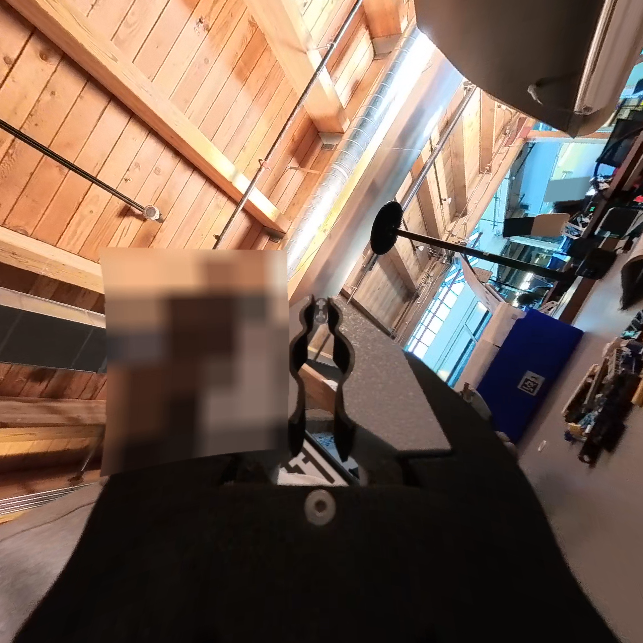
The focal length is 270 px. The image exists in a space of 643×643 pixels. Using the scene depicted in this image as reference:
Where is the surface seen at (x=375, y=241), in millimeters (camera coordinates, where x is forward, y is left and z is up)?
(2068, -417, 612)

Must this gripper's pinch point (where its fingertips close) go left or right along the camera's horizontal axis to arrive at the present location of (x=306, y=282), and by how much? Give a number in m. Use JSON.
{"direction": "left", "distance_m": 0.175}

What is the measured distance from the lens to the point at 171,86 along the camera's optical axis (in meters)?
2.022

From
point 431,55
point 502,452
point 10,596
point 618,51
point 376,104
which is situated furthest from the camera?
point 431,55

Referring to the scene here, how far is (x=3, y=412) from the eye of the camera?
1966mm

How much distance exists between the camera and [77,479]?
247.3 centimetres

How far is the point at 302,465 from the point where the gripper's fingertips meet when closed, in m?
0.824

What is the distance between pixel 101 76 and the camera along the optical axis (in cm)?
164.5

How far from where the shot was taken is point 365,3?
9.163ft

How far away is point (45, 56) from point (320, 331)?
3.928 metres

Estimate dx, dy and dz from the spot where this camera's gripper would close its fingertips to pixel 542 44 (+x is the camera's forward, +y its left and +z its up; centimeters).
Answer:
(18.5, -27.6, 33.2)

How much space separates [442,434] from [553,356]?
2.024ft

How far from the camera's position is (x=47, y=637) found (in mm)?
39

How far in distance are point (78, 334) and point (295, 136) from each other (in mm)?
2706

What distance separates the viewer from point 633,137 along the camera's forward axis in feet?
7.589

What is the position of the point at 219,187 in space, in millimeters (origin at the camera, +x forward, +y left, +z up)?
(2564, 972, 1275)

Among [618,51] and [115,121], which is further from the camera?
[115,121]

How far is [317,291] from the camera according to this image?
3049 millimetres

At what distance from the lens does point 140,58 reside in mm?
1845

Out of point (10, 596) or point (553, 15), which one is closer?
point (10, 596)

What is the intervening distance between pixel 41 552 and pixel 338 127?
3478 mm

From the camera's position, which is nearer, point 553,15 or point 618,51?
point 618,51

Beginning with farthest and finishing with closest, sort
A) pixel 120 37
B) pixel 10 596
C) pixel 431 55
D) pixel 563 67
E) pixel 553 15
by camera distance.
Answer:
pixel 431 55 > pixel 120 37 > pixel 563 67 > pixel 553 15 > pixel 10 596

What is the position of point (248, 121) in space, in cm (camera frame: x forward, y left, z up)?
(251.2, 67.8, 186.0)

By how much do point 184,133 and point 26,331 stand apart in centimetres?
156.1

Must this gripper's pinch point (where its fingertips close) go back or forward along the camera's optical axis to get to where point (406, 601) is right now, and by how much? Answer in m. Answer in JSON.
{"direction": "back", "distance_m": 0.113}

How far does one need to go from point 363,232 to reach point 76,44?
2.445 metres
